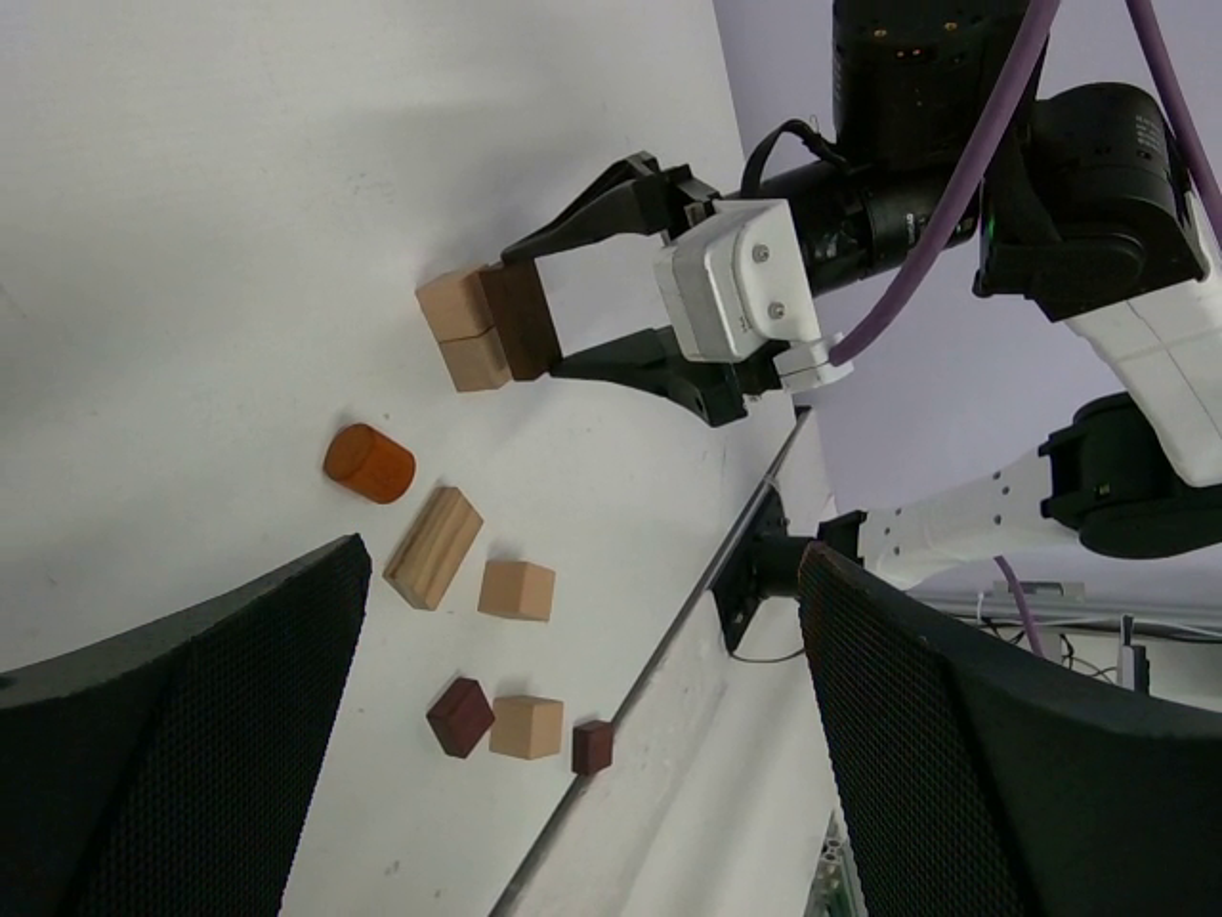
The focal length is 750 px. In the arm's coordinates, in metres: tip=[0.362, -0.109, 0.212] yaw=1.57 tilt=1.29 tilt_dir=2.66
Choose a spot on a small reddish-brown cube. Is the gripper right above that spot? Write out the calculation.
Small reddish-brown cube: pixel (461, 717)
Going straight down, the gripper lands at: (101, 552)
Error right in the picture ≈ 0.176 m
Error up in the picture ≈ -0.082 m
Picture right, in the arm's axes = (cos(yaw), sin(yaw)) = (cos(1.57), sin(1.57)) = (0.001, 1.000)
Picture up, in the arm's axes = (-sin(yaw), cos(yaw)) = (-1.000, 0.001)
Move = error right * picture right + error up * picture up = 0.176 * (0.001, 1.000) + (-0.082) * (-1.000, 0.001) = (0.082, 0.176) m
Goal = tip + move = (0.362, -0.109) + (0.082, 0.176) = (0.444, 0.067) m
Length of the move = sqrt(0.082^2 + 0.176^2) = 0.194 m
Lined up (within 0.02 m)? 0.194 >= 0.02, so no
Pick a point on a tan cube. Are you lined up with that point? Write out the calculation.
Tan cube: pixel (527, 730)
Going straight down, the gripper lands at: (101, 552)
Error right in the picture ≈ 0.220 m
Error up in the picture ≈ -0.095 m
Picture right, in the arm's axes = (cos(yaw), sin(yaw)) = (cos(1.57), sin(1.57)) = (0.001, 1.000)
Picture up, in the arm's axes = (-sin(yaw), cos(yaw)) = (-1.000, 0.001)
Move = error right * picture right + error up * picture up = 0.220 * (0.001, 1.000) + (-0.095) * (-1.000, 0.001) = (0.095, 0.220) m
Goal = tip + move = (0.362, -0.109) + (0.095, 0.220) = (0.457, 0.111) m
Length of the move = sqrt(0.095^2 + 0.220^2) = 0.240 m
Lined up (within 0.02 m)? 0.240 >= 0.02, so no
